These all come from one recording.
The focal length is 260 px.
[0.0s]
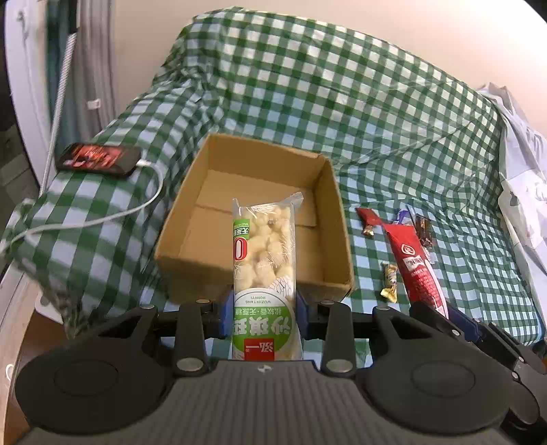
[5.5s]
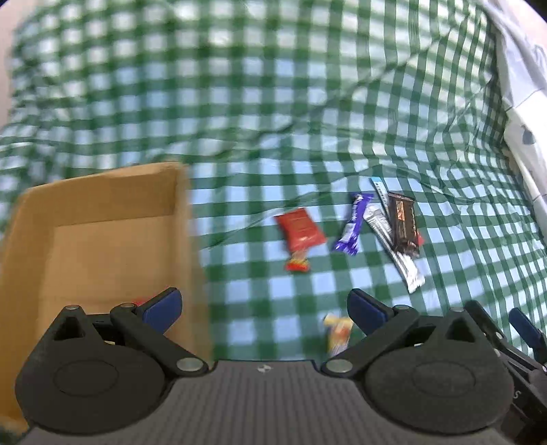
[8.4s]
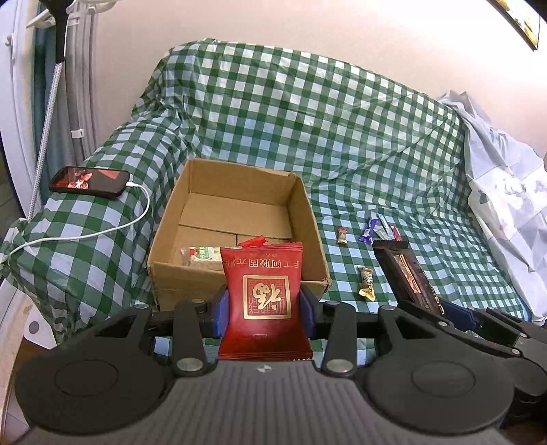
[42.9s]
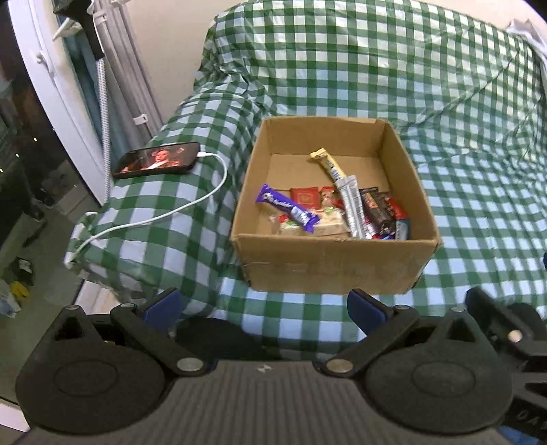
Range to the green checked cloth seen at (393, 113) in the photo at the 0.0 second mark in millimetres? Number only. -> 671
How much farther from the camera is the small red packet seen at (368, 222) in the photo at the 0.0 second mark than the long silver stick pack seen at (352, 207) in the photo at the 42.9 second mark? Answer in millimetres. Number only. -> 164
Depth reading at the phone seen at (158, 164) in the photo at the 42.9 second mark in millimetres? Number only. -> 388
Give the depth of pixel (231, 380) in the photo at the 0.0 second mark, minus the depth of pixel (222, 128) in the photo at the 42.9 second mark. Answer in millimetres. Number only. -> -459
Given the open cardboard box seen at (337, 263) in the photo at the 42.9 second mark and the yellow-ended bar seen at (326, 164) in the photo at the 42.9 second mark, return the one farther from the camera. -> yellow-ended bar
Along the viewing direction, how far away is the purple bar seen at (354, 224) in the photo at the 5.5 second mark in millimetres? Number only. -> 373
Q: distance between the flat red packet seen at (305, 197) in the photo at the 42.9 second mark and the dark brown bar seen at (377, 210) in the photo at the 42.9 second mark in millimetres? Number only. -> 140
